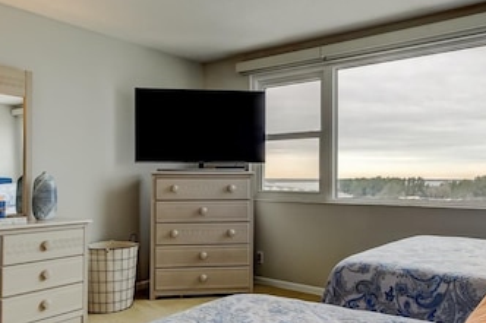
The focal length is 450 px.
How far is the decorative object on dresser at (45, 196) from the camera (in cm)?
329.7
